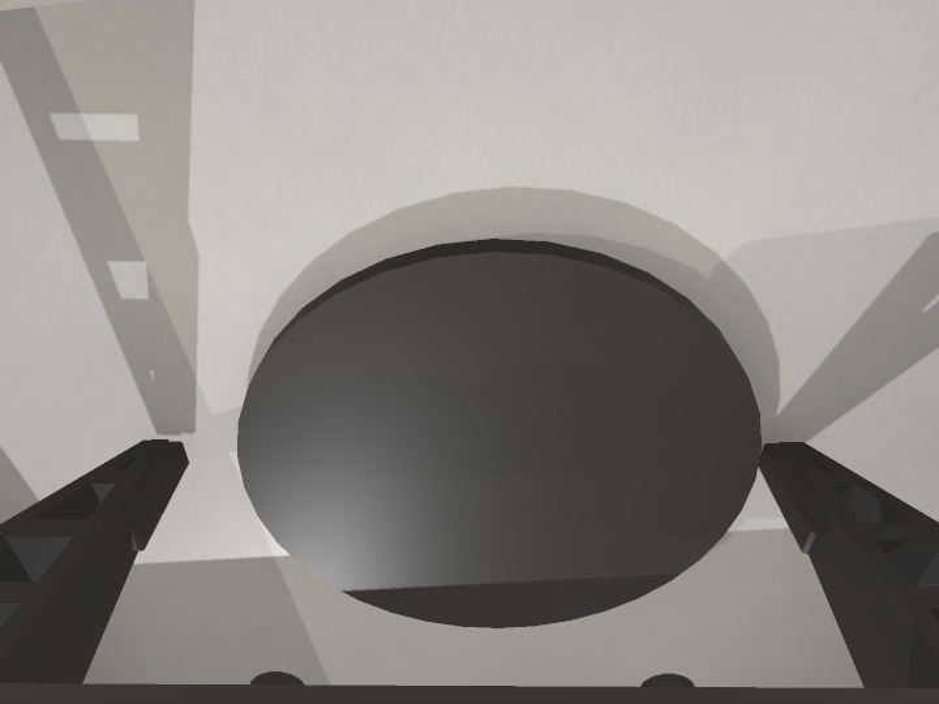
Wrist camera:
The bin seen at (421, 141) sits 5.2 cm from the gripper's fingertips.
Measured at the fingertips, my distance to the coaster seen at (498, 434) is 0.8 cm.
